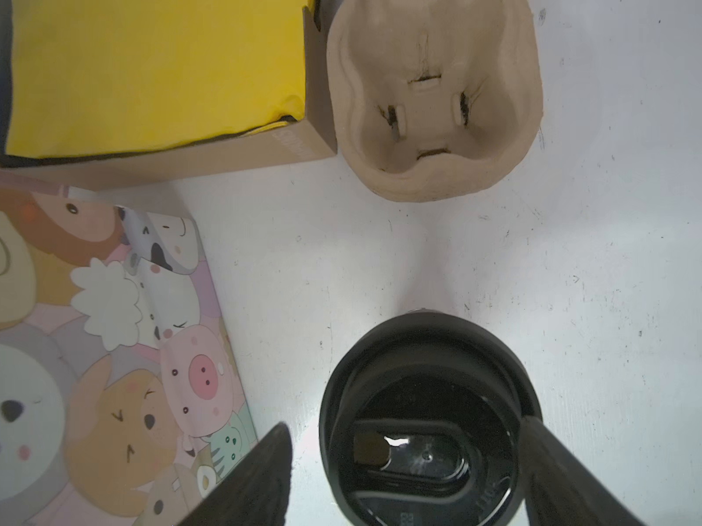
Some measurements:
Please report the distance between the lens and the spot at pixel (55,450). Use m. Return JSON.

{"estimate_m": 0.134}

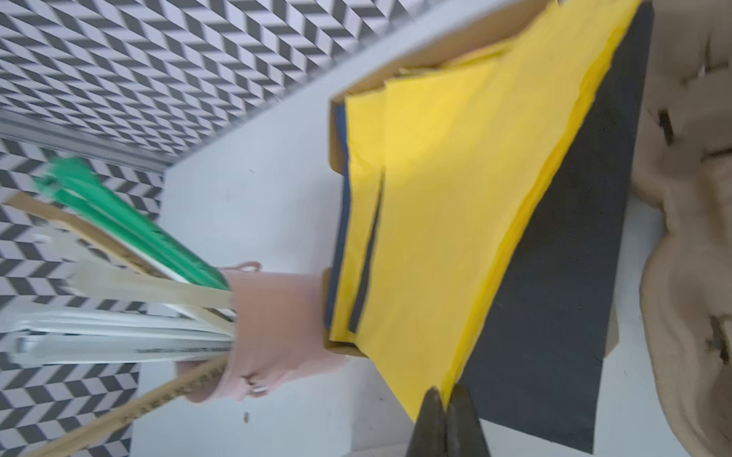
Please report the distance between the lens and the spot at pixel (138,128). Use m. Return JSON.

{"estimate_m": 0.601}

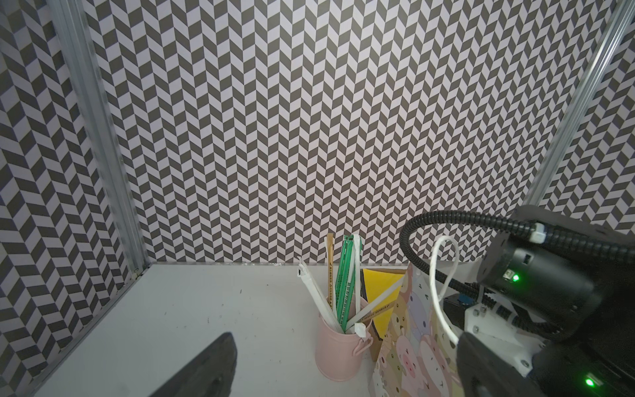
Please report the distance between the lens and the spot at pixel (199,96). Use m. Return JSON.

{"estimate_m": 0.490}

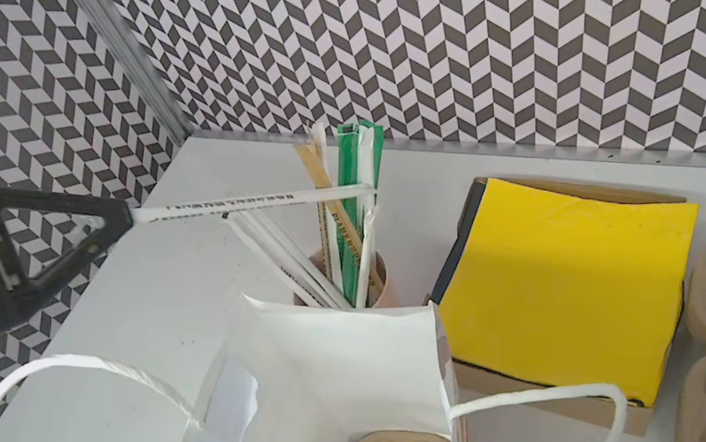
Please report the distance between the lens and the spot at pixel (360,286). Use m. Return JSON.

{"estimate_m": 0.483}

